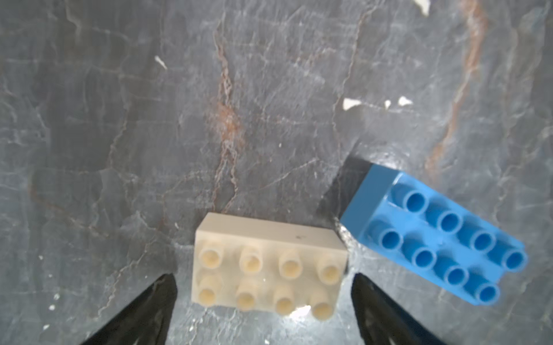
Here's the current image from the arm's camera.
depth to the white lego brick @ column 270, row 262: 8 centimetres
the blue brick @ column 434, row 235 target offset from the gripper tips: 7 centimetres right, 3 centimetres up, 0 centimetres back
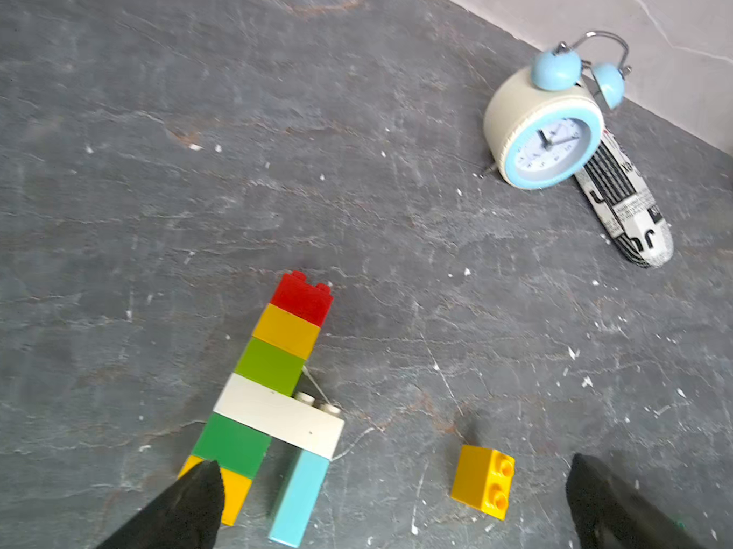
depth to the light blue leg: 18 centimetres
